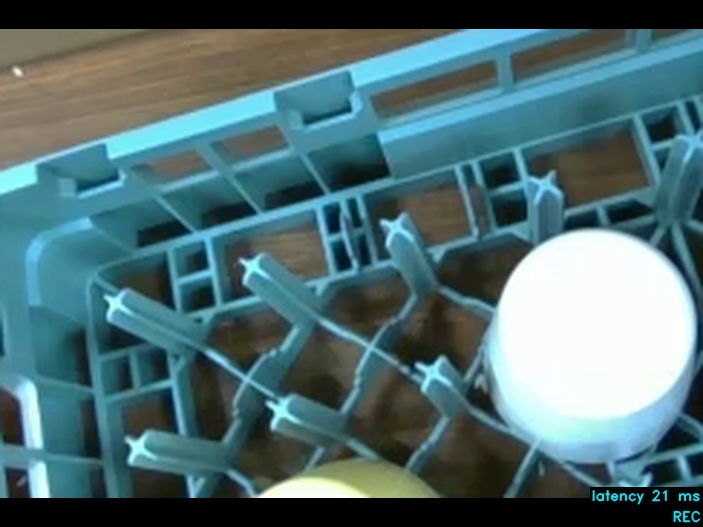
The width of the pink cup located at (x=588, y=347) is 0.06m.
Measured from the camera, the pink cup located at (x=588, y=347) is 0.27m away.
